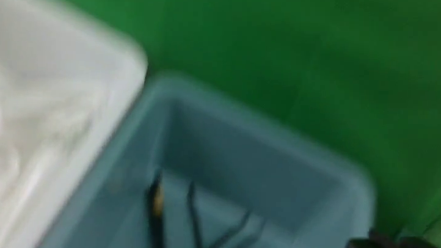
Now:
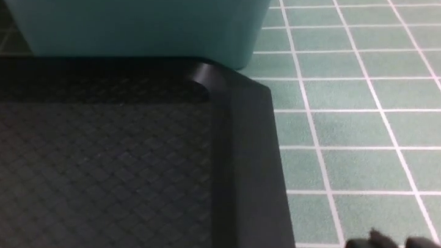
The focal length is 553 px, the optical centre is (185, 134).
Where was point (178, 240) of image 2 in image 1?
out of view
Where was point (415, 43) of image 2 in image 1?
out of view
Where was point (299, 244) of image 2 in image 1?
out of view
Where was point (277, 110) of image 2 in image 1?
out of view
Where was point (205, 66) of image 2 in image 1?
out of view
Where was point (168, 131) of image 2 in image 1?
out of view
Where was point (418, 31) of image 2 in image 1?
out of view
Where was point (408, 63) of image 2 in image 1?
out of view
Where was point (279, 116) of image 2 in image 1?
out of view
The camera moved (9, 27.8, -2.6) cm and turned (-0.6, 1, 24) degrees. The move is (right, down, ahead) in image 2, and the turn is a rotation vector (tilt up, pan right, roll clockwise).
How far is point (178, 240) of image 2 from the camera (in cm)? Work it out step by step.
Match in image 1: out of view, so can't triangulate
Depth: about 29.2 cm
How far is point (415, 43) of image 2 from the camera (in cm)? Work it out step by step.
Match in image 1: out of view, so can't triangulate
Depth: about 45.1 cm
